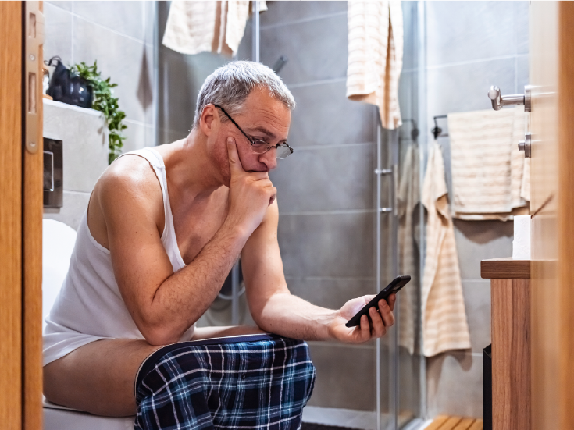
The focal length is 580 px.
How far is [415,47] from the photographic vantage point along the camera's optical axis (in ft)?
8.15

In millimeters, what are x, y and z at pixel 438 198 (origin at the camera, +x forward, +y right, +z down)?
(2460, 641, -69)

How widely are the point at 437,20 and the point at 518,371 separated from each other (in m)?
2.07

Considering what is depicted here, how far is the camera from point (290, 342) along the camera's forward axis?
117 centimetres

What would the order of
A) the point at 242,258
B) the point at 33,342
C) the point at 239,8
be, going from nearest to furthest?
1. the point at 33,342
2. the point at 242,258
3. the point at 239,8

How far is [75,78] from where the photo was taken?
1.88m

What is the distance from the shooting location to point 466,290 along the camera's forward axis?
8.09 feet

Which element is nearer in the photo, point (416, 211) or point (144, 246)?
point (144, 246)

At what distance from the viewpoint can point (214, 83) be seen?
4.44ft

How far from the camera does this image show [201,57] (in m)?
2.28

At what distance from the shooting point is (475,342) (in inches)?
96.3

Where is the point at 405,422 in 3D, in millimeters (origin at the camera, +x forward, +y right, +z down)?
(2335, 476, 833)

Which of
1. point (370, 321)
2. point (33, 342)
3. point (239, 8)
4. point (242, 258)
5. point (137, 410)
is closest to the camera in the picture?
point (33, 342)

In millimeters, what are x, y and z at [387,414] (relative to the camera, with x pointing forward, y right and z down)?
(2212, 382, 759)

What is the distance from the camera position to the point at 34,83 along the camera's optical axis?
1.71 ft

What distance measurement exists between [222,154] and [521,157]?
145cm

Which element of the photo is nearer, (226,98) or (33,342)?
(33,342)

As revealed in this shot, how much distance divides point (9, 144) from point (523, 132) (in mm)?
2179

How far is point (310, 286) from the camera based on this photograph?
2.39 meters

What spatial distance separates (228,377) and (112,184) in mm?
442

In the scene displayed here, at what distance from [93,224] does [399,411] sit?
1547mm

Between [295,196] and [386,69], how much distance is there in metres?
0.62
